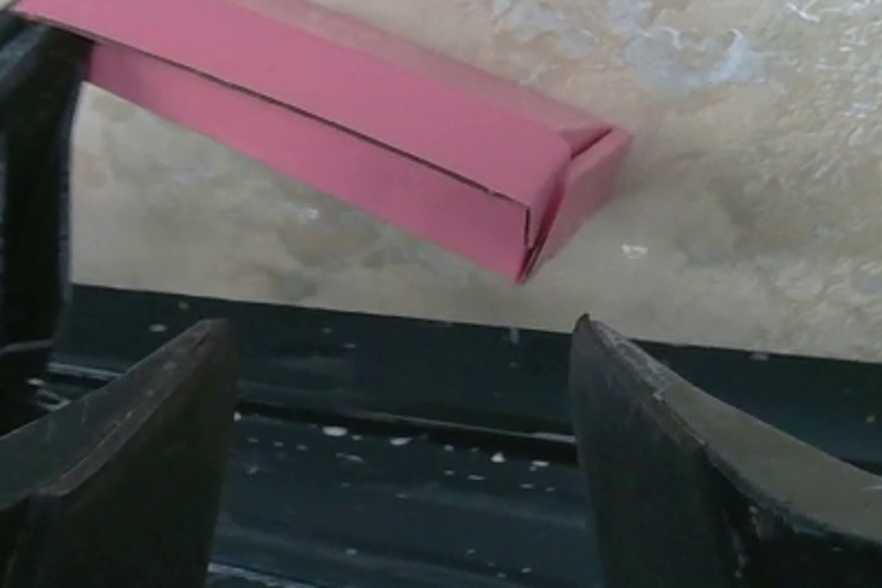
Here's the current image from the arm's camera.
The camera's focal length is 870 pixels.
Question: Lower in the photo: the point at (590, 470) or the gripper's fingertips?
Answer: the point at (590, 470)

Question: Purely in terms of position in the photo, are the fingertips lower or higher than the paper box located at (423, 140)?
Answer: lower

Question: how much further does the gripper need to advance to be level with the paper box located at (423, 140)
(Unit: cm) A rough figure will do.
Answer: 4cm

